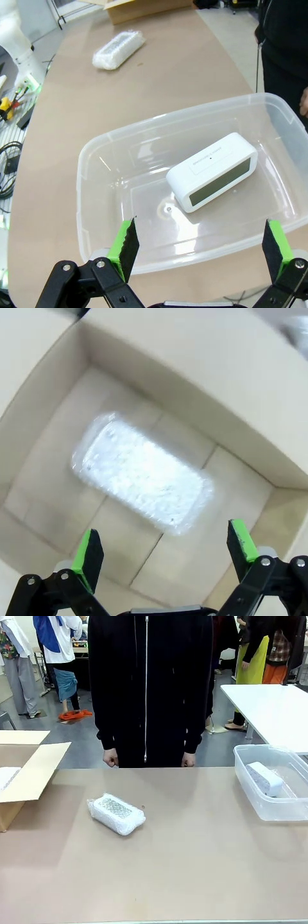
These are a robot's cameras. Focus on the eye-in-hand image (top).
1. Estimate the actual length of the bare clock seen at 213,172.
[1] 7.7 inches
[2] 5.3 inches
2
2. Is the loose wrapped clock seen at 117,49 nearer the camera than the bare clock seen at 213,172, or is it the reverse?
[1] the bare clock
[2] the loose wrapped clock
1
